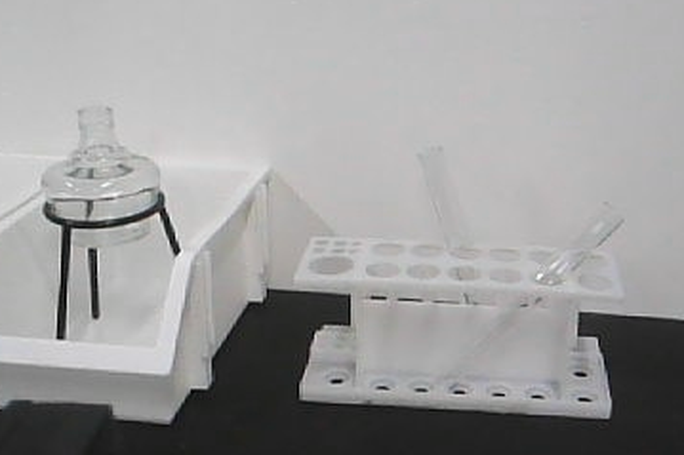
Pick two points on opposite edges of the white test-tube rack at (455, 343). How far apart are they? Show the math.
Physical span ≈ 11.0 cm
Edge pixels: (451, 408), (461, 248)
Apparent span = √((461 − 451)² + (408 − 248)²) = 160 px
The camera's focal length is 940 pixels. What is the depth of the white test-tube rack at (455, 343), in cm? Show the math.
Distance from the camera = focal length × physical span ÷ apparent span = 940 × 11.0 ÷ 160 = 64.6 cm
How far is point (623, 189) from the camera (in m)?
0.74
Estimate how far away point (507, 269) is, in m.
0.64
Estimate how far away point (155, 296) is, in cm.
66.8
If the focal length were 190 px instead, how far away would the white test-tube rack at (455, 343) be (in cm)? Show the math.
Distance from the camera = focal length × physical span ÷ apparent span = 190 × 11.0 ÷ 160 = 13.1 cm
